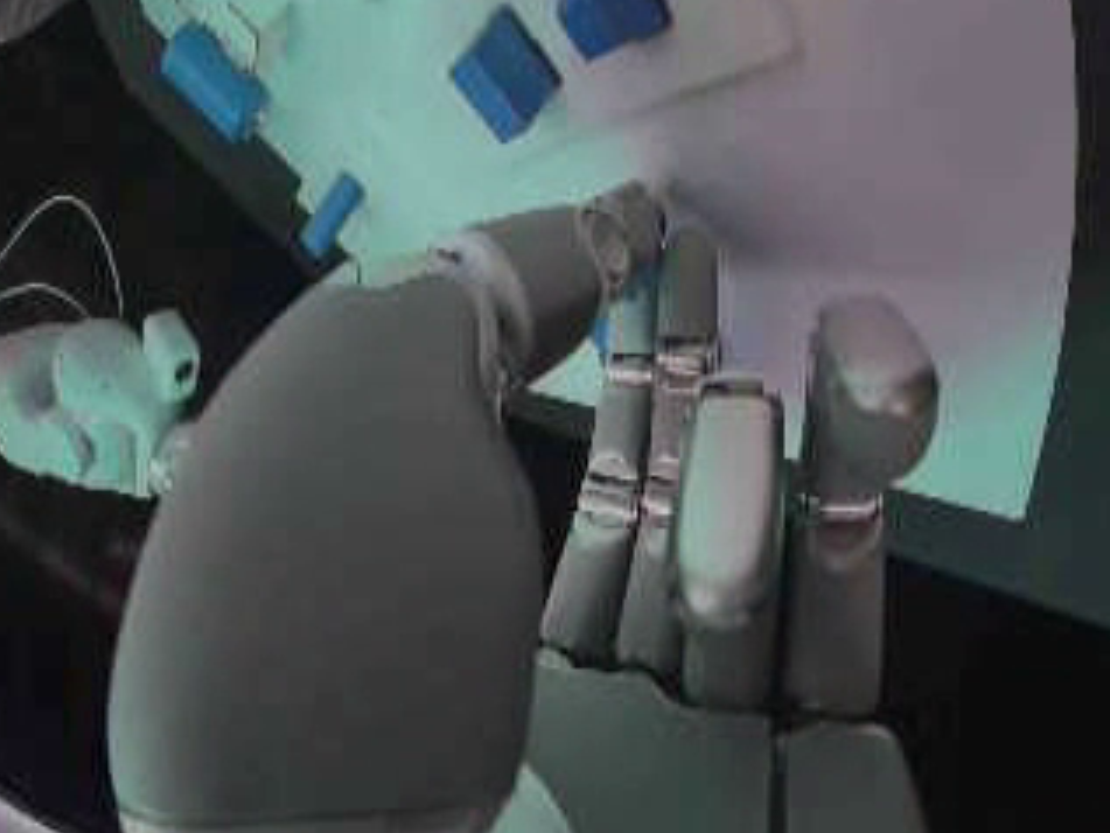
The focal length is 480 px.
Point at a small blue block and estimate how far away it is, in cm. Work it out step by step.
Pixel: (502, 75)
Edge pixels: (477, 38), (534, 114)
Span in pixels = √((534 − 477)² + (114 − 38)²) = 95 px
Physical span ≈ 2.0 cm
Distance from the camera = focal length × physical span / span in pixels = 480 × 2.0 / 95 = 10.1 cm
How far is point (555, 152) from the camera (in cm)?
14.4
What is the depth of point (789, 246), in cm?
11.3
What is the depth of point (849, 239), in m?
0.10
